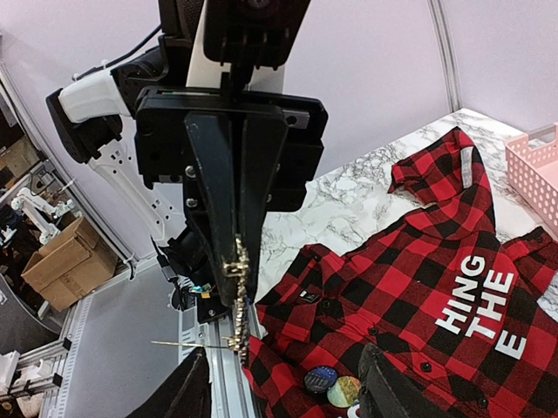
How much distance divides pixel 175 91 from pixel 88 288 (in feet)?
2.806

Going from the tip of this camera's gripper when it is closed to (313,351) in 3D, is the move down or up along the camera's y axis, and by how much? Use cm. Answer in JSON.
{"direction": "down", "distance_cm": 13.3}

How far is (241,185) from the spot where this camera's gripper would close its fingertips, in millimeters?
67

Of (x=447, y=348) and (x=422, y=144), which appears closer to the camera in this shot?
(x=447, y=348)

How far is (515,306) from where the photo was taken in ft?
0.838

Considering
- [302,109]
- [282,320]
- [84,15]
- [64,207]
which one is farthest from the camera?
[64,207]

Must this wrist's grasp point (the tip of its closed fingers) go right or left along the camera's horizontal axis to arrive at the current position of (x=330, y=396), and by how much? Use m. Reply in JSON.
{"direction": "right", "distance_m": 0.059}

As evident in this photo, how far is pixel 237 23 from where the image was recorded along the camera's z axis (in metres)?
0.092

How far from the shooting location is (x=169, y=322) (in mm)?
539

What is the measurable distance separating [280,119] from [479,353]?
0.338 meters

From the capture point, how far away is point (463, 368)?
0.260 metres

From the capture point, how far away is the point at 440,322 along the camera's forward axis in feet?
1.056

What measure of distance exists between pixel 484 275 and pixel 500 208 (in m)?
0.180

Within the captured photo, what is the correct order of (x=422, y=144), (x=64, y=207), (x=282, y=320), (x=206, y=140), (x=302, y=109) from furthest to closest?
(x=64, y=207), (x=422, y=144), (x=282, y=320), (x=302, y=109), (x=206, y=140)

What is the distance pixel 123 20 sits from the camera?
0.475 meters

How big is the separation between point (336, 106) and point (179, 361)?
0.635 meters

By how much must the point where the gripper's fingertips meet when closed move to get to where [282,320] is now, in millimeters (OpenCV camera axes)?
(3, 107, 311)

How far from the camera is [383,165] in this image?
0.642 metres

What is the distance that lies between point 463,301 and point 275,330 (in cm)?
26.4

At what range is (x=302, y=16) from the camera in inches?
3.63

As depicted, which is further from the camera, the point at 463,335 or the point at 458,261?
the point at 458,261

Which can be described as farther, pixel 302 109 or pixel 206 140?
pixel 302 109

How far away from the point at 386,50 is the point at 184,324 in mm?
761

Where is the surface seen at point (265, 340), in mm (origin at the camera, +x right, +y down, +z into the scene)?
(-22, 198, 414)

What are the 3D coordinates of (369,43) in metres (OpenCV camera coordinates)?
(0.210, -0.390, 0.609)

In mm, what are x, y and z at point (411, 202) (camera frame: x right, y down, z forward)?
(244, -10, 519)

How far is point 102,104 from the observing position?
28.8 cm
